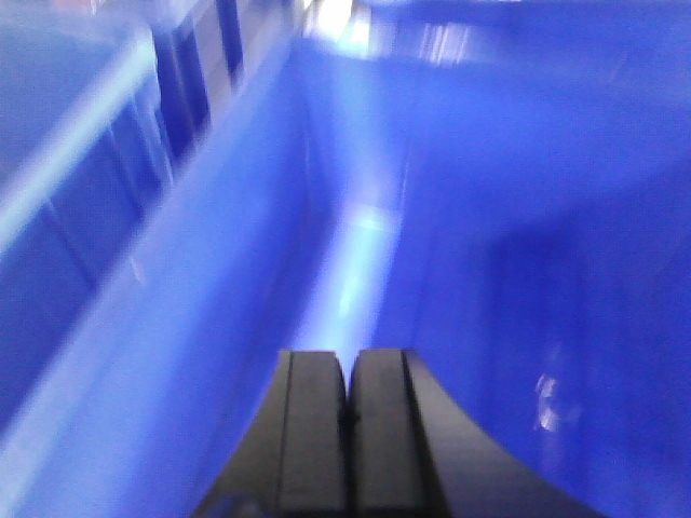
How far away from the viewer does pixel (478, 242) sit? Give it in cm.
That's 49.0 cm.
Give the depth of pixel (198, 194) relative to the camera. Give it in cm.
Roughly 29.0 cm.
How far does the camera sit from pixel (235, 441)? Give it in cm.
About 38.5 cm.
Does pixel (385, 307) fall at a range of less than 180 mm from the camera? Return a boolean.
False
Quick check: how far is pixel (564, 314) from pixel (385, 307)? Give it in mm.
They're about 147 mm apart.
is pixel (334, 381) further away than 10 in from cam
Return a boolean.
False
